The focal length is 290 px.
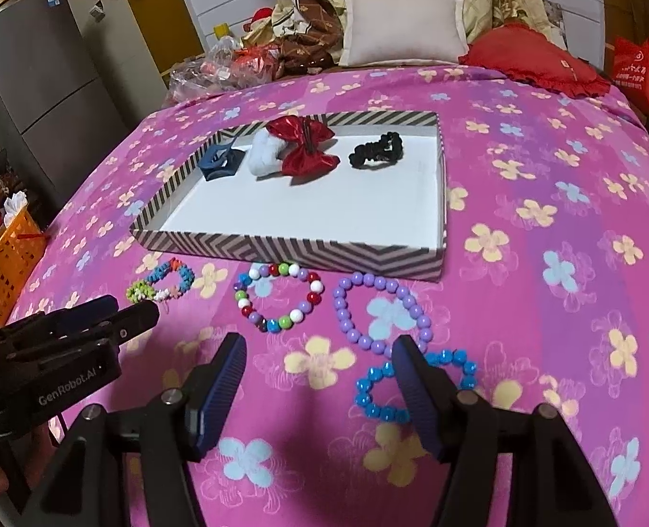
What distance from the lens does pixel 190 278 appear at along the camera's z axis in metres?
0.258

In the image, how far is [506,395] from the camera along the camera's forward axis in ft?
0.459

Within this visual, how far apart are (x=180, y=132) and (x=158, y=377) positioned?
0.615m

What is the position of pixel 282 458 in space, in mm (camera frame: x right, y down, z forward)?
(-25, 119, 148)

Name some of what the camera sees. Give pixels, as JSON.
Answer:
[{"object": "blue bracelet", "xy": [449, 366]}]

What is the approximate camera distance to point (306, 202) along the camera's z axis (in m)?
0.294

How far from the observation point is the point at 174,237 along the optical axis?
10.23 inches

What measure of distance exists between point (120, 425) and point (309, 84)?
707 mm

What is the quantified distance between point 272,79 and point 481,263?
0.930 m

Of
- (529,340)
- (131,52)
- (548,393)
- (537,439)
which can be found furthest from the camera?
(131,52)

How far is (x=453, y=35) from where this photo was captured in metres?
0.615

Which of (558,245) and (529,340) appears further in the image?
(558,245)

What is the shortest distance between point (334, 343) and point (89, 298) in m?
0.328

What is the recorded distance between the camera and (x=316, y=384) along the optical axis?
176 mm

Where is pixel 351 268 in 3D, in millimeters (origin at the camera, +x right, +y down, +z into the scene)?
(20, 4, 217)

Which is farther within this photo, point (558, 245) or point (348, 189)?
point (348, 189)

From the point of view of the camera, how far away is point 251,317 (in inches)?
8.31

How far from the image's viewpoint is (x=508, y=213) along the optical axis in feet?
0.751
